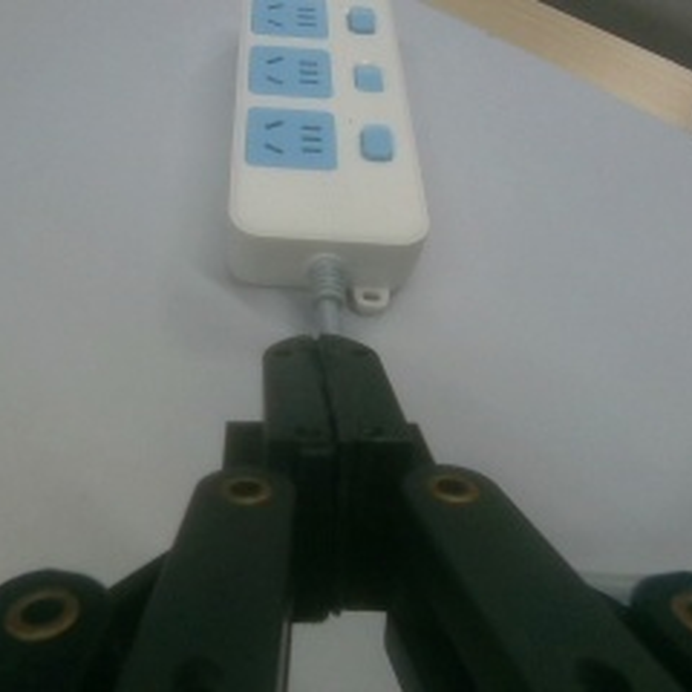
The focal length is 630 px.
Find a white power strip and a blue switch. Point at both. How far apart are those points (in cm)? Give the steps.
White power strip: pixel (324, 165), depth ≈ 23.1 cm
Blue switch: pixel (376, 134), depth ≈ 24.1 cm
Difference in the image plane ≈ 2.6 cm
Depth difference = 24.1 − 23.1 = 1.0 cm
Distance = √(difference in the image plane² + depth difference²) = √(2.6² + 1.0²) = 2.8 cm
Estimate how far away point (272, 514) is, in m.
0.07
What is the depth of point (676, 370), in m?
0.23
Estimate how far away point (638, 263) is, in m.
0.26
